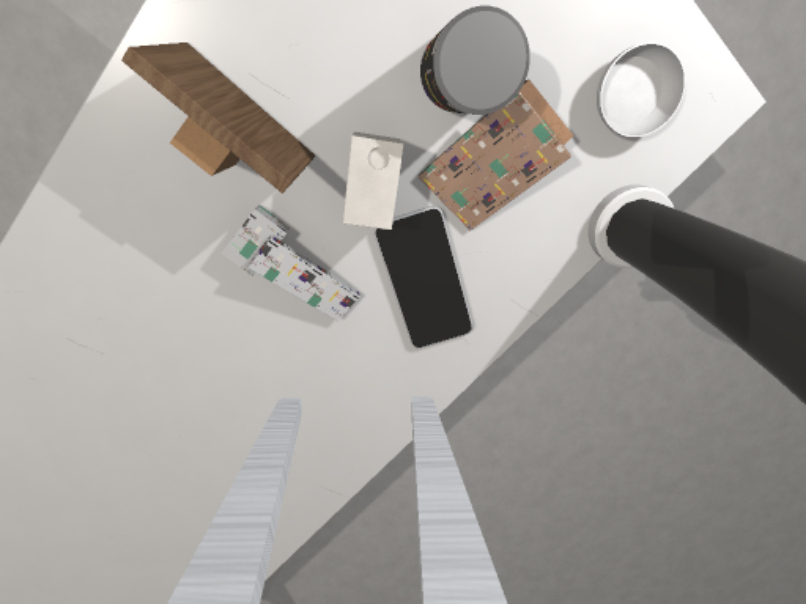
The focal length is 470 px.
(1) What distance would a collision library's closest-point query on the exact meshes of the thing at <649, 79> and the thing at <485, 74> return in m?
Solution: 0.097
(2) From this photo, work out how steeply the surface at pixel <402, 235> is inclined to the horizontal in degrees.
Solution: 0
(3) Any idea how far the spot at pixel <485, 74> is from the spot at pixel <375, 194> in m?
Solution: 0.136
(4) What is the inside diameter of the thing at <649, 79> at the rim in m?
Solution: 0.080
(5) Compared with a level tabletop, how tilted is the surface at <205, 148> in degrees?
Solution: 0
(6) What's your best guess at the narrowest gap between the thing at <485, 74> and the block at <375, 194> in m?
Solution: 0.047
